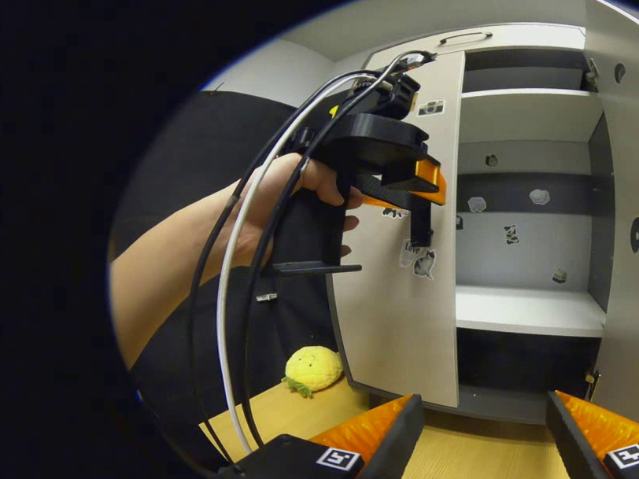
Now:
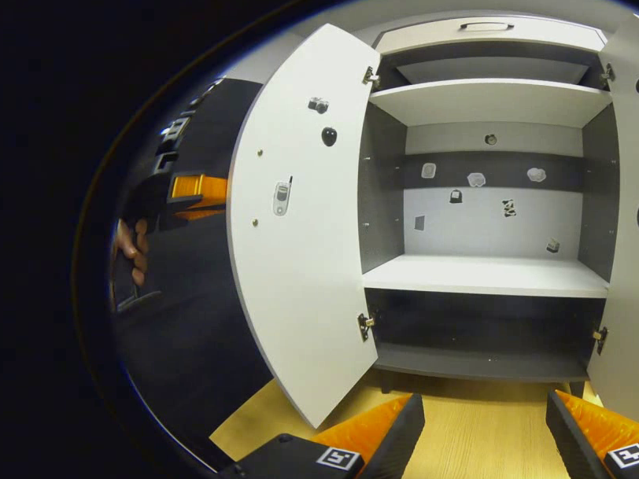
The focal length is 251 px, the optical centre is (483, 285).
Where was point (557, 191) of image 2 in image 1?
[563, 214]
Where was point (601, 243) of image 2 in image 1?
[604, 271]
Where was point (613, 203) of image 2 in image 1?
[611, 223]
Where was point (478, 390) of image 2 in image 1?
[466, 425]
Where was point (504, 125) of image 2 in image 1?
[504, 144]
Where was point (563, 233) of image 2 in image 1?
[570, 261]
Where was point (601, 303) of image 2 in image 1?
[596, 342]
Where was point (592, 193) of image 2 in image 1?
[599, 214]
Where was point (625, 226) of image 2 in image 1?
[620, 250]
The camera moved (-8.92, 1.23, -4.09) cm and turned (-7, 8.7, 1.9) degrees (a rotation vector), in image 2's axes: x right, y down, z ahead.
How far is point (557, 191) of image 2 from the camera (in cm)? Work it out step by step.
Same point in image 1: (563, 214)
Lens distortion: too large to triangulate
Depth by eye ≈ 57.5 cm
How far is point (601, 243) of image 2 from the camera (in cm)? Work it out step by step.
Same point in image 1: (604, 271)
Lens distortion: too large to triangulate
Depth by eye ≈ 46.5 cm
